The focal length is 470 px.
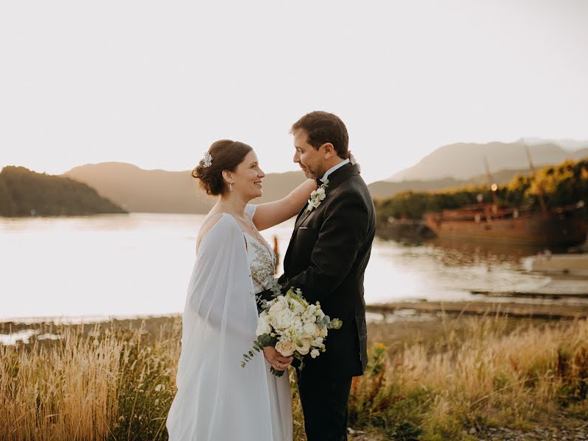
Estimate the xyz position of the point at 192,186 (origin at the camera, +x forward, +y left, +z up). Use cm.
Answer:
(353, 77, 26)

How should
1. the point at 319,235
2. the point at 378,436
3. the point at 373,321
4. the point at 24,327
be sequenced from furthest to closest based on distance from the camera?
the point at 373,321 → the point at 24,327 → the point at 378,436 → the point at 319,235

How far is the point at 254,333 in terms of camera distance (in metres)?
2.89

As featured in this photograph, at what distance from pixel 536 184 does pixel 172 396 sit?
68255mm

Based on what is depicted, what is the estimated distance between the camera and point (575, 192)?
65.6 metres

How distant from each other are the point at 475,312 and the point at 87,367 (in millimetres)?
12912

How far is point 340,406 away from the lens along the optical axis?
2.92 metres

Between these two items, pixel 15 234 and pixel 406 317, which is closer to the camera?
pixel 406 317

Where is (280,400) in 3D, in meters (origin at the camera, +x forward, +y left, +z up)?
(3.19, 0.09, -1.24)

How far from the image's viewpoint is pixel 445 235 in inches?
3099

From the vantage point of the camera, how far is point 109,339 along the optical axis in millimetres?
4182

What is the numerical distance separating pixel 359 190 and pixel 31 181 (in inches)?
2110

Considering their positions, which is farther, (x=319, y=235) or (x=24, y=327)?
(x=24, y=327)

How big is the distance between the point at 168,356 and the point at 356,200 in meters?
2.74

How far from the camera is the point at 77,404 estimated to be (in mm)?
3469

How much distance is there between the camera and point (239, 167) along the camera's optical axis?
3256mm

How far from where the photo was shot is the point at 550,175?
228 ft

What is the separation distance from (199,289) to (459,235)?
77.2m

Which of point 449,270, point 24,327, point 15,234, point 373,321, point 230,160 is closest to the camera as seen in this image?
point 230,160

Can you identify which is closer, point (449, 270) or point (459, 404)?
point (459, 404)

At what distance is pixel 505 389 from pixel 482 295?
1677 centimetres

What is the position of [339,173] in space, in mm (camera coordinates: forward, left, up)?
(3024, -299, 303)

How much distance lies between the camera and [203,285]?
9.43 feet
